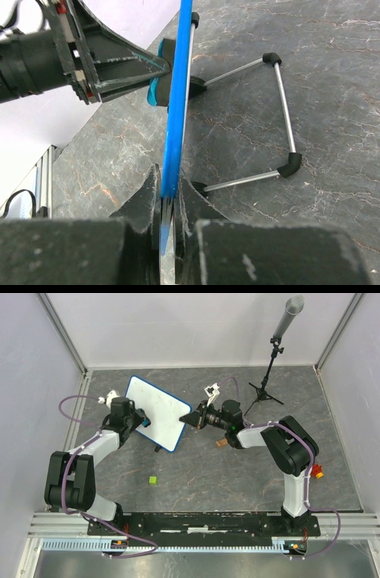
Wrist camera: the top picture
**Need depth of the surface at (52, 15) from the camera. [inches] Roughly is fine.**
Roughly 9 in from the viewpoint.

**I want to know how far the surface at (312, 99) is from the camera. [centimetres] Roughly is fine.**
Approximately 26 cm.

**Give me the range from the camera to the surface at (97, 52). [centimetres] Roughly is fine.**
Its depth is about 25 cm.

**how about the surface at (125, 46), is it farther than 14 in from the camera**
No.

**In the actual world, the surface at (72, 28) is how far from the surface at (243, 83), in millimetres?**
approx 202 mm

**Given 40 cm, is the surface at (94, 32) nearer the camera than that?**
Yes.

